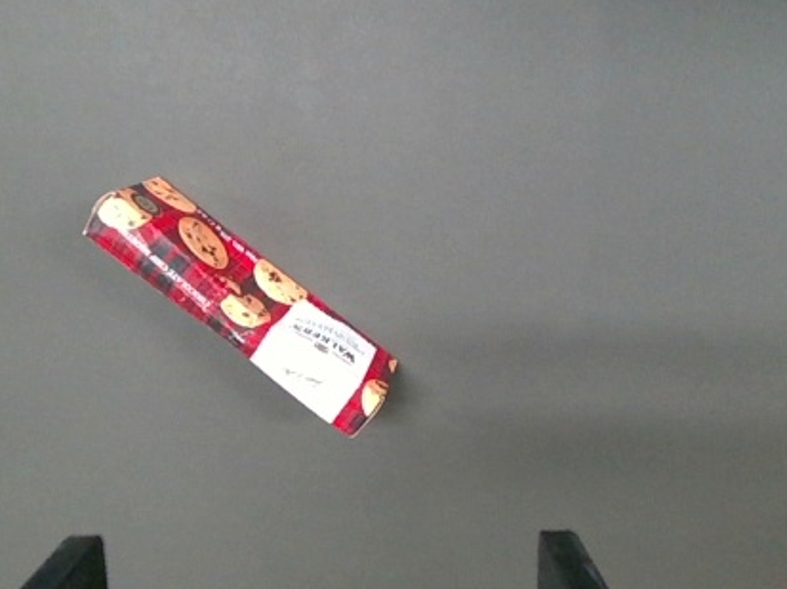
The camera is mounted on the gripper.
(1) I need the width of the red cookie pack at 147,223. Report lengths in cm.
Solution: 6.5 cm
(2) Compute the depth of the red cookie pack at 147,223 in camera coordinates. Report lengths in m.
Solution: 0.504 m
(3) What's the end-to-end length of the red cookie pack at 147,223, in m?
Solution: 0.244 m
